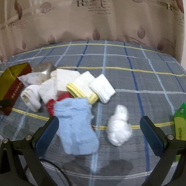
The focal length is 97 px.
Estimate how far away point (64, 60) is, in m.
0.40
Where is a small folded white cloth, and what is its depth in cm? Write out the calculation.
Position in the image: (102, 88)
Endpoints: (94, 78), (110, 98)
Apparent size = √((110 - 94)² + (98 - 78)²) = 26 px
True size ≈ 6.2 cm
Distance from the camera = focal length · true size / apparent size = 97 · 6.2 / 26 = 23.1 cm
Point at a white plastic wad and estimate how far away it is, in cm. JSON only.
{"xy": [119, 130], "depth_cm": 16.0}
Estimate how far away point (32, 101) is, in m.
0.19
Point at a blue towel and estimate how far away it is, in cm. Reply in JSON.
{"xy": [76, 126], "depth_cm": 14.9}
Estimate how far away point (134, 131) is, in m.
0.18
